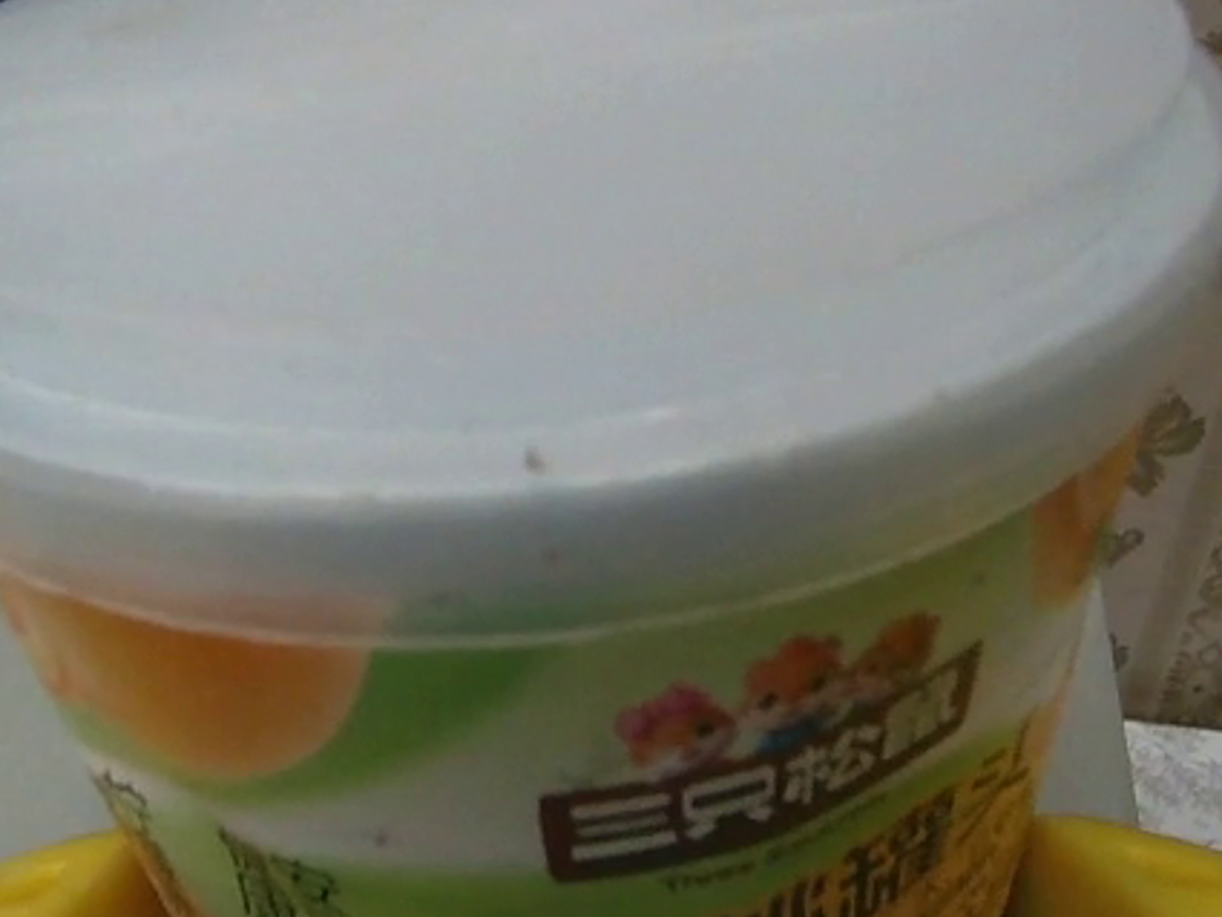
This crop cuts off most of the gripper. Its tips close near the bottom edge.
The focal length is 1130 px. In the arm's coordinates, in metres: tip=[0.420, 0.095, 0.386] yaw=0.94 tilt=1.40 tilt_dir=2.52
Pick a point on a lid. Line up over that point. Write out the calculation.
Lid: pixel (602, 254)
Spot straight below the gripper: (594, 881)
Offset right in the image ≈ 0.004 m
Offset up in the image ≈ -0.008 m, ignoring height (the point only appears above the landing spot because of the viewpoint)
Image right, in the arm's axes = (cos(yaw), sin(yaw)) = (cos(0.94), sin(0.94)) = (0.590, 0.808)
Image up, in the arm's axes = (-sin(yaw), cos(yaw)) = (-0.808, 0.590)
Move = offset right * image right + offset up * image up = 0.004 * (0.590, 0.808) + (-0.008) * (-0.808, 0.590) = (0.009, -0.001) m
New position = tip + move = (0.420, 0.095) + (0.009, -0.001) = (0.429, 0.094) m
Length of the move = sqrt(0.009^2 + (-0.001)^2) = 0.009 m
Lined up already (within 0.02 m)? 0.009 < 0.02, so yes
